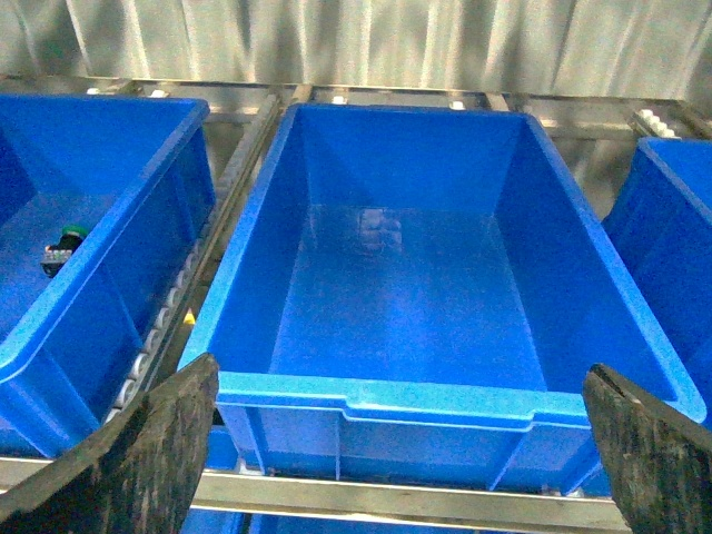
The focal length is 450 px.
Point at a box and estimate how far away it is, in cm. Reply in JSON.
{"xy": [445, 401], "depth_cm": 28.9}
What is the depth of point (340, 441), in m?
0.360
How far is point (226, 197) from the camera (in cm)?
69.3
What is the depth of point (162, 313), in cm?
53.6
